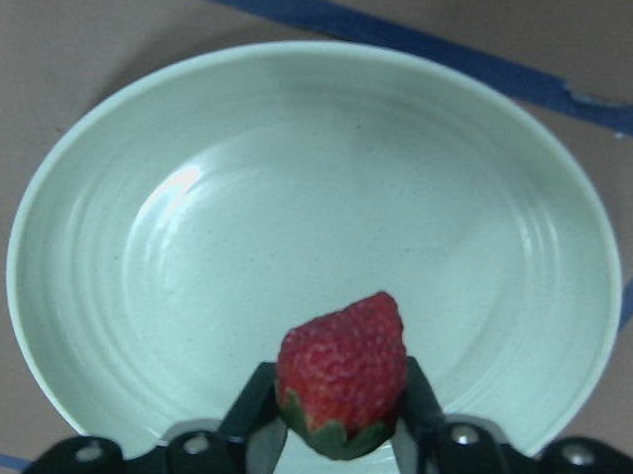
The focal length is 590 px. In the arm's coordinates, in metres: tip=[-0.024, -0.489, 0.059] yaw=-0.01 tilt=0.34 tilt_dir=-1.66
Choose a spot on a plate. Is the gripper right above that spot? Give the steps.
Plate: pixel (254, 187)
Spot straight below the gripper: (331, 278)
Gap right in the image ≈ -0.024 m
Gap up in the image ≈ 0.037 m
Image right, in the arm's axes = (cos(yaw), sin(yaw)) = (cos(-0.01), sin(-0.01)) = (1.000, -0.010)
Image up, in the arm's axes = (-sin(yaw), cos(yaw)) = (0.010, 1.000)
Move = gap right · image right + gap up · image up = -0.024 · (1.000, -0.010) + 0.037 · (0.010, 1.000) = (-0.024, 0.037) m
Target = tip + move = (-0.024, -0.489) + (-0.024, 0.037) = (-0.048, -0.452) m
Length of the move = √((-0.024)² + 0.037²) = 0.044 m
Lined up (within 0.02 m)? 0.044 ≥ 0.02, so no
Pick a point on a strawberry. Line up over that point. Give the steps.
Strawberry: pixel (340, 365)
Spot straight below the gripper: (331, 278)
Gap right in the image ≈ 0.001 m
Gap up in the image ≈ 0.027 m (measured in the arm's xy plane; from this camera angle, the point appears below the landing spot)
Image right, in the arm's axes = (cos(yaw), sin(yaw)) = (cos(-0.01), sin(-0.01)) = (1.000, -0.010)
Image up, in the arm's axes = (-sin(yaw), cos(yaw)) = (0.010, 1.000)
Move = gap right · image right + gap up · image up = 0.001 · (1.000, -0.010) + 0.027 · (0.010, 1.000) = (0.001, 0.027) m
Target = tip + move = (-0.024, -0.489) + (0.001, 0.027) = (-0.023, -0.462) m
Length of the move = √(0.001² + 0.027²) = 0.027 m
Lined up before moving (within 0.02 m)? 0.027 ≥ 0.02, so no
